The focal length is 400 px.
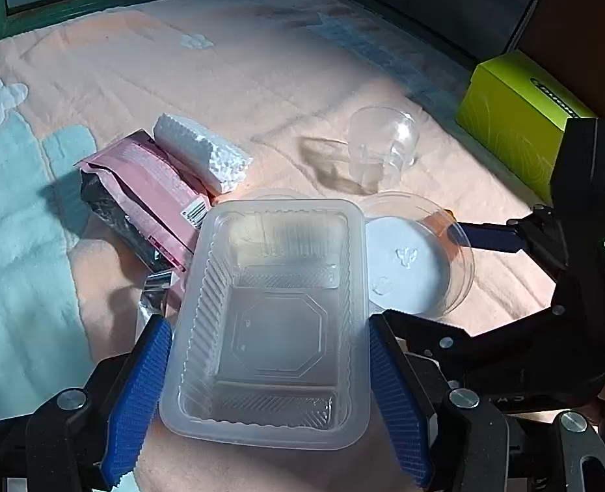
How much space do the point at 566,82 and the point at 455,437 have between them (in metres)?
0.568

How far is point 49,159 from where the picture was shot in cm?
25.6

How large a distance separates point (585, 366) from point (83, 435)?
0.578 feet

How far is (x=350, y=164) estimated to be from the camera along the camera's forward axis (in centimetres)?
33.2

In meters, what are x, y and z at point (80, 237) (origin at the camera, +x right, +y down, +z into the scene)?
(-0.141, -0.004, 0.229)

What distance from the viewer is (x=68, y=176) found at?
0.832 feet

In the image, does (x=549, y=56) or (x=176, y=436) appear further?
(x=549, y=56)

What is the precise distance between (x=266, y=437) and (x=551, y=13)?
0.590 m

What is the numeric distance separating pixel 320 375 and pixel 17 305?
0.177 metres

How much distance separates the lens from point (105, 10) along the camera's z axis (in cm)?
41.7

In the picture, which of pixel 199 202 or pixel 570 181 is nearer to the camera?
pixel 570 181

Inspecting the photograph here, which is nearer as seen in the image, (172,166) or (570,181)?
(570,181)

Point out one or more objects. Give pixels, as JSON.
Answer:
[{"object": "clear rectangular plastic tray", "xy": [275, 319]}]

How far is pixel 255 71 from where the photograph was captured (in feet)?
1.320

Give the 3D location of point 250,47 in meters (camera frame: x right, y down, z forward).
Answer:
(-0.058, -0.238, 0.436)

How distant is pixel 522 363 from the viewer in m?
0.155

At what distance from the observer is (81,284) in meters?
0.209

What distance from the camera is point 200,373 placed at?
0.422 ft
